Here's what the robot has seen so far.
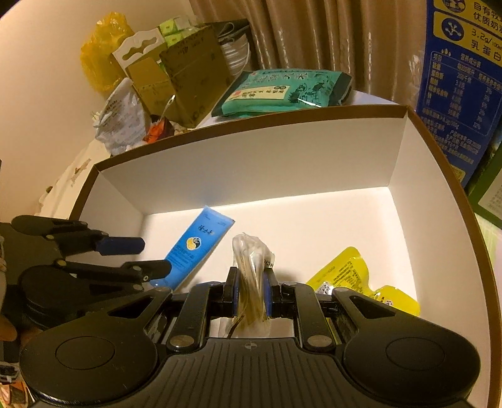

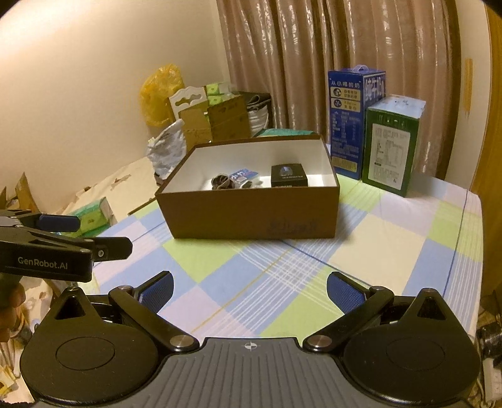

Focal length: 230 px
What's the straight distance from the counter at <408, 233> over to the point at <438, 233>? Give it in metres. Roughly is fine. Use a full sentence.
The vector from the counter at <408, 233> to the point at <438, 233> has a length of 0.08 m.

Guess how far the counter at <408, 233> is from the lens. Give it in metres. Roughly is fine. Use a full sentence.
Measured from the camera, the counter at <408, 233> is 0.40 m away.

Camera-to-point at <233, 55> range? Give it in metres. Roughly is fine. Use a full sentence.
The z-distance from the camera to the point at <233, 55> is 1.71 m.

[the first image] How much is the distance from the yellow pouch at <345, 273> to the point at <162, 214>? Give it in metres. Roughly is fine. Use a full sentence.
The yellow pouch at <345, 273> and the point at <162, 214> sit about 0.25 m from each other.

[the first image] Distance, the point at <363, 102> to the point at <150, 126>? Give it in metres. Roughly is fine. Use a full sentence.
The distance separating the point at <363, 102> and the point at <150, 126> is roughly 0.90 m.

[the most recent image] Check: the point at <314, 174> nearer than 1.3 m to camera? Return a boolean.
true

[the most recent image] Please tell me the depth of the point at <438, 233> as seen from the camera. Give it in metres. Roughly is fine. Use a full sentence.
From the lens, the point at <438, 233> is about 0.38 m away.

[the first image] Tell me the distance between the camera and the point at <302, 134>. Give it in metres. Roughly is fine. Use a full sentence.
In camera coordinates, the point at <302, 134> has a depth of 0.20 m.

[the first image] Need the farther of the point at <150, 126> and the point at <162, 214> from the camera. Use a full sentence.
Of the point at <150, 126> and the point at <162, 214>, the one with the larger depth is the point at <150, 126>.

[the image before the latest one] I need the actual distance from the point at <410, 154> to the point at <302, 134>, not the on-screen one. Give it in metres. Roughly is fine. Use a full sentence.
The point at <410, 154> and the point at <302, 134> sit about 0.10 m from each other.

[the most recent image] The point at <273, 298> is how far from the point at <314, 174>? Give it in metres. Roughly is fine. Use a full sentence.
The estimated distance from the point at <273, 298> to the point at <314, 174> is 0.38 m.

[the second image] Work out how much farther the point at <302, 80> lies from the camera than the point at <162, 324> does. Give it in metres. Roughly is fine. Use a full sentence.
Compared with the point at <162, 324>, the point at <302, 80> is farther from the lens by 1.40 m.

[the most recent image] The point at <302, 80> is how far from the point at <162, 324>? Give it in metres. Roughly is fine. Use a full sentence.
The actual distance between the point at <162, 324> and the point at <302, 80> is close to 1.78 m.

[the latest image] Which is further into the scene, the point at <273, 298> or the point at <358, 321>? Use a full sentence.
Measured from the camera, the farther of the point at <273, 298> and the point at <358, 321> is the point at <273, 298>.

